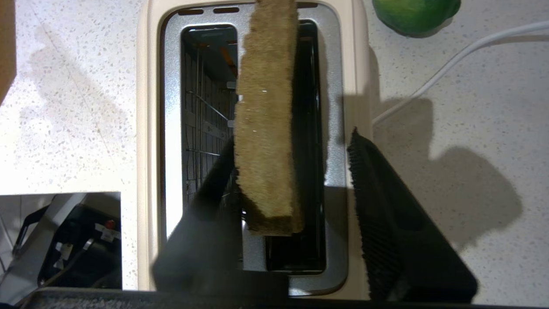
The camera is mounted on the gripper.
Determine whether the spot at pixel (173, 185) is positioned at a distance of less than 8.4 centimetres from the camera. Yes or no?
No.
Determine whether the spot at pixel (448, 105) is positioned at a distance of less than 20 centimetres from the camera. Yes or no?
No.
Determine whether the spot at pixel (15, 117) is positioned at a distance of less than 70 centimetres from the camera. Yes or no?
Yes.
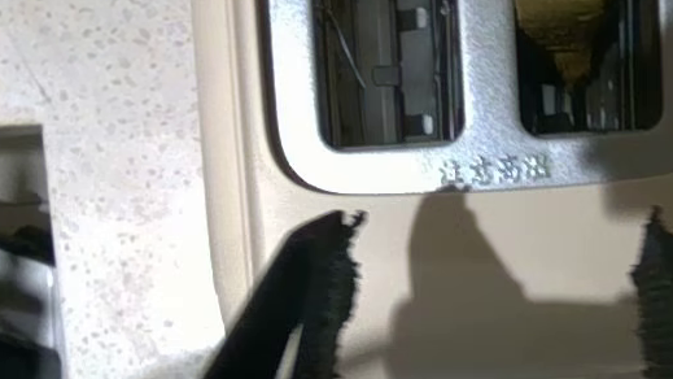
Determine whether the spot at pixel (87, 314) is positioned at a distance of less than 85 centimetres from the camera. Yes or no?
Yes.
Determine whether the spot at pixel (449, 370) is positioned at a distance of less than 30 centimetres from the camera. Yes or no?
Yes.
Determine whether the spot at pixel (84, 92) is positioned at a distance of less than 20 centimetres from the camera. Yes or no?
No.
